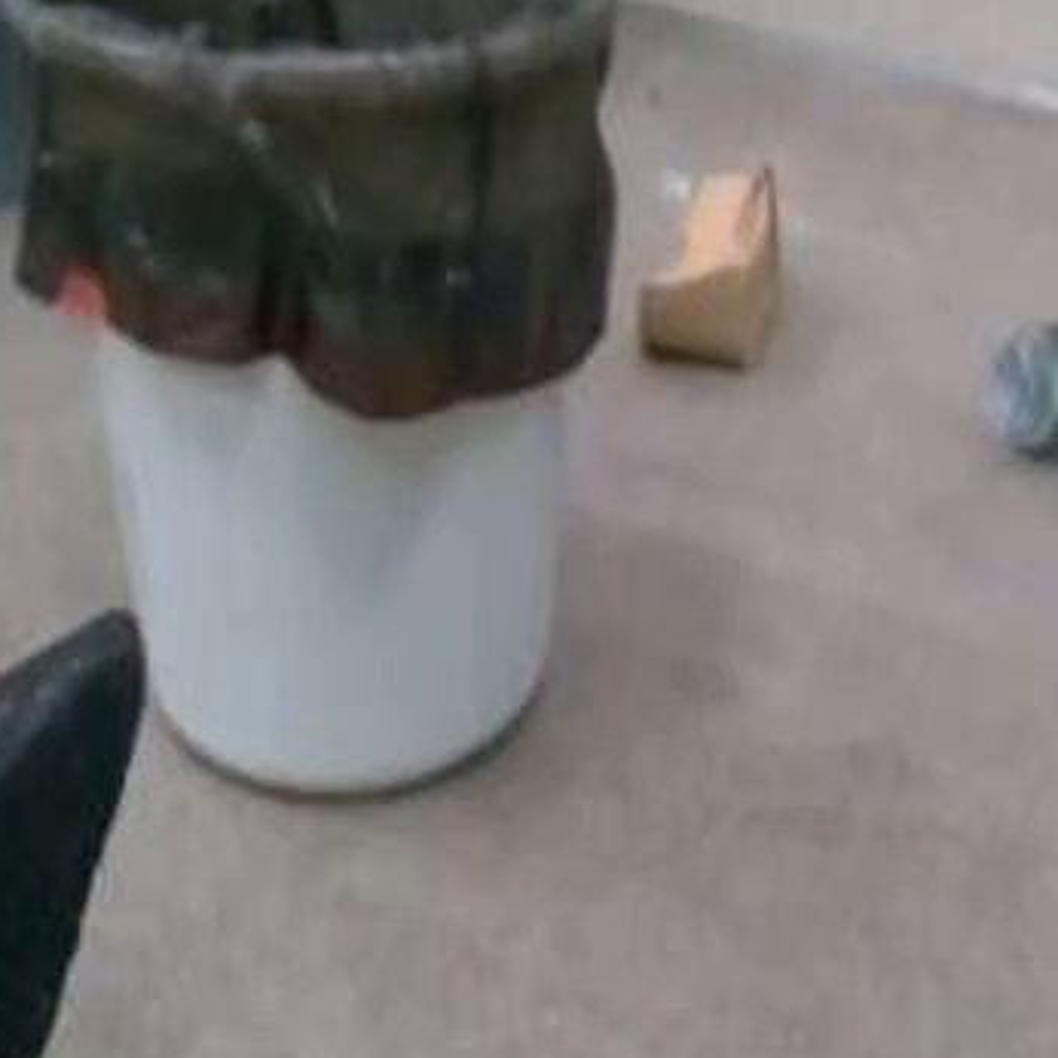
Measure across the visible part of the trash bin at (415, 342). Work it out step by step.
Actual size ≈ 20.6 cm
Edges: (99, 342), (594, 342)
Size in the image = 594 − 99 = 495 px
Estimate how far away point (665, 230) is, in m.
1.222
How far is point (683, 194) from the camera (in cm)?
129.6
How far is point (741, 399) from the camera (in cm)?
100.9
